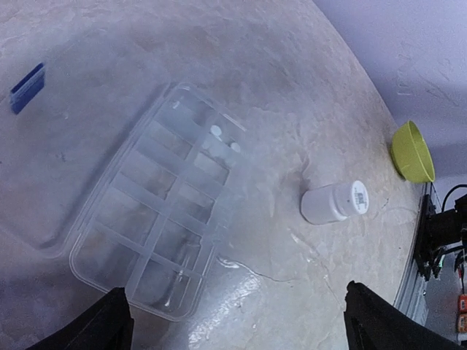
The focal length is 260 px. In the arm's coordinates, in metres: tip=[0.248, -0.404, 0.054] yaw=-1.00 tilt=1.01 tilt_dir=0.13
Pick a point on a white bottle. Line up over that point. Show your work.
White bottle: pixel (336, 202)
Going straight down, the gripper lands at: (188, 297)
Error right in the image ≈ 0.093 m
Error up in the image ≈ 0.060 m
Image right, in the arm's axes = (cos(yaw), sin(yaw)) = (cos(-1.00), sin(-1.00)) = (0.540, -0.841)
Image up, in the arm's axes = (-sin(yaw), cos(yaw)) = (0.841, 0.540)
Move = error right × image right + error up × image up = 0.093 × (0.540, -0.841) + 0.060 × (0.841, 0.540) = (0.101, -0.046) m
New position = tip + move = (0.248, -0.404) + (0.101, -0.046) = (0.349, -0.450) m
Length of the move = √(0.101² + (-0.046)²) = 0.111 m
Already lined up (within 0.02 m)? 0.111 ≥ 0.02, so no
